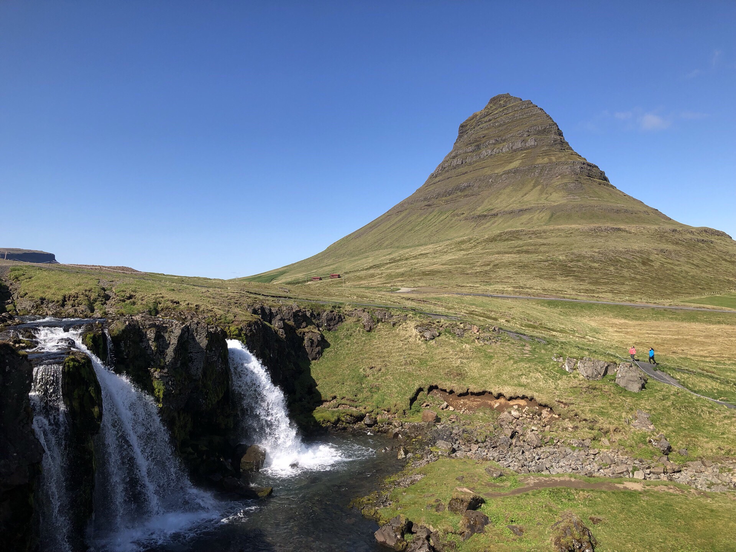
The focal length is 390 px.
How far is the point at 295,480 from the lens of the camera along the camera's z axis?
34.8 meters

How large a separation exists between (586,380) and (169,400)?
44.2 metres

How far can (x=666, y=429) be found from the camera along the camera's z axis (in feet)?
117

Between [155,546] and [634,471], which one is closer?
[155,546]

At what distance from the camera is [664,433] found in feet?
115

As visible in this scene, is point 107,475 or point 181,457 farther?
point 181,457

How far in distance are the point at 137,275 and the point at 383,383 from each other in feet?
179

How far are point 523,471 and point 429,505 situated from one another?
9.02 metres

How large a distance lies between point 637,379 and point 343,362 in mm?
36145

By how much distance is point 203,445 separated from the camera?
35.9 meters

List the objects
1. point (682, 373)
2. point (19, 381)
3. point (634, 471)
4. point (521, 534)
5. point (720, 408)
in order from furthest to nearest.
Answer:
point (682, 373) → point (720, 408) → point (634, 471) → point (521, 534) → point (19, 381)

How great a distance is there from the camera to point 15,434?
19.8 meters

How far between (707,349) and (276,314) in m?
71.9

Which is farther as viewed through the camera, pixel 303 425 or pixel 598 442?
pixel 303 425

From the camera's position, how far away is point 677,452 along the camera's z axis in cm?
3291

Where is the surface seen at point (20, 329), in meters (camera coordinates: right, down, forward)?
(-26.74, 4.12, 30.05)

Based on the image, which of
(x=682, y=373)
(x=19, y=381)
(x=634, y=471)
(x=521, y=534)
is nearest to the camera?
(x=19, y=381)

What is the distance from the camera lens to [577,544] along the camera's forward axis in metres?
22.8

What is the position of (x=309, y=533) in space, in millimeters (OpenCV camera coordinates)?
(-4103, 17950, 27203)

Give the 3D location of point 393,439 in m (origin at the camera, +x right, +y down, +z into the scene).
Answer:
(2.85, 18.00, 42.94)

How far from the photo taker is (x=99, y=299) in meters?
46.3

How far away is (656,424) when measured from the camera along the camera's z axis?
36344 millimetres

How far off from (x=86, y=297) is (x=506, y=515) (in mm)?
48146
